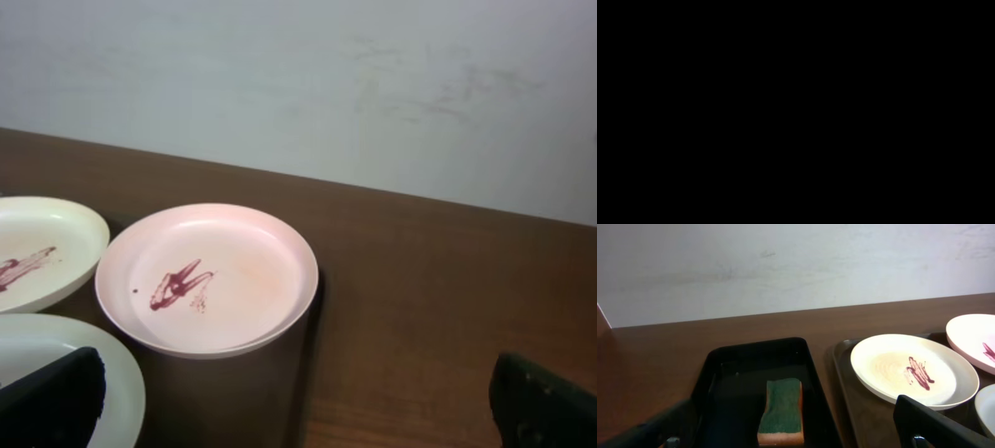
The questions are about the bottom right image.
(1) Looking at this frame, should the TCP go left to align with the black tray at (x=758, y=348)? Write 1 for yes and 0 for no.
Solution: 1
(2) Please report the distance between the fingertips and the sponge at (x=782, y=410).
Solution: That's about 0.184 m.
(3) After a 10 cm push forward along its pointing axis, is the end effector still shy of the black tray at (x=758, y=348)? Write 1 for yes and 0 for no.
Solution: 1
